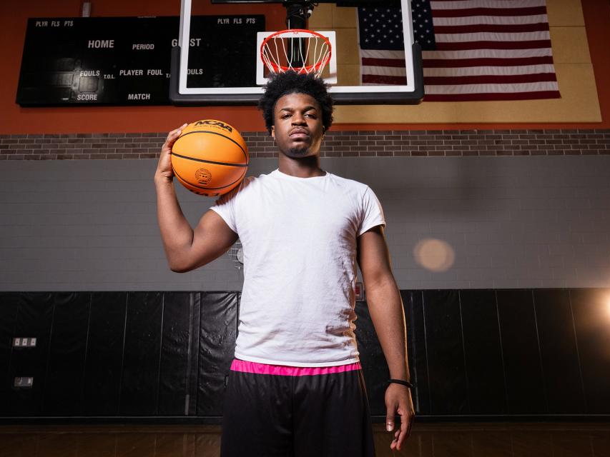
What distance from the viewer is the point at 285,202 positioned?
55.3 inches

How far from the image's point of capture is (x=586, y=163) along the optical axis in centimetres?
521

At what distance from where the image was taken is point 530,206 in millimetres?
5143

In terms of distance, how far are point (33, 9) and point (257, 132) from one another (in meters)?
3.40

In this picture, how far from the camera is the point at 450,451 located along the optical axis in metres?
3.54

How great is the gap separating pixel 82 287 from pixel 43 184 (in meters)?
1.38

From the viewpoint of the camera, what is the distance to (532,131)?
532cm

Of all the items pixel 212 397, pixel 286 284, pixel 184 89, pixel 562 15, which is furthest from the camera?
pixel 562 15

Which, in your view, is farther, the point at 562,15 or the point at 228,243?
the point at 562,15

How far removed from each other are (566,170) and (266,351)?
207 inches

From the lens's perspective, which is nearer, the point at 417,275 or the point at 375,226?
the point at 375,226

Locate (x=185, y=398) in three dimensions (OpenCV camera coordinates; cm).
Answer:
(-129, 185, 465)

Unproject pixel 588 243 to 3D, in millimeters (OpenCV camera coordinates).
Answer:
(3336, 172, 5021)

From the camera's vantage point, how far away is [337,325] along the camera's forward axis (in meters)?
1.29

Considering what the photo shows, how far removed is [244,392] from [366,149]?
174 inches

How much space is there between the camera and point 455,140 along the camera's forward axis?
531 cm

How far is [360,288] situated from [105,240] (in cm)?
305

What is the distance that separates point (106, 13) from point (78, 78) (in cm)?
99

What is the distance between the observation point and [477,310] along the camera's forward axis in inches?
189

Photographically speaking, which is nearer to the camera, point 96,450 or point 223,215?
point 223,215

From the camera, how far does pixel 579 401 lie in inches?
180

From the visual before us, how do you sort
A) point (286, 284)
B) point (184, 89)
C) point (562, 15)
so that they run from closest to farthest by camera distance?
point (286, 284) → point (184, 89) → point (562, 15)

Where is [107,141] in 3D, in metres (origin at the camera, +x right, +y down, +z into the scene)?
(-2.45, -1.09, 5.34)
